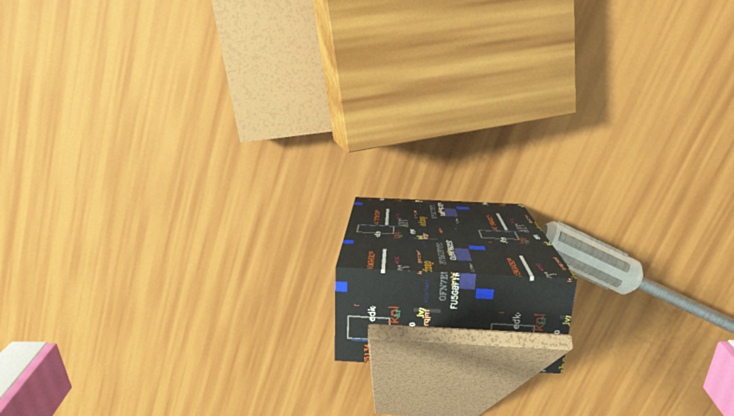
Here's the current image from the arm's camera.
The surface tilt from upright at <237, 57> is 90 deg.
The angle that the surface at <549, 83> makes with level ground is 16 deg.
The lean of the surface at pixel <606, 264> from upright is 83 deg.
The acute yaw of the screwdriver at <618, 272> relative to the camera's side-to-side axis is 25 deg.
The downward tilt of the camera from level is 72 deg.
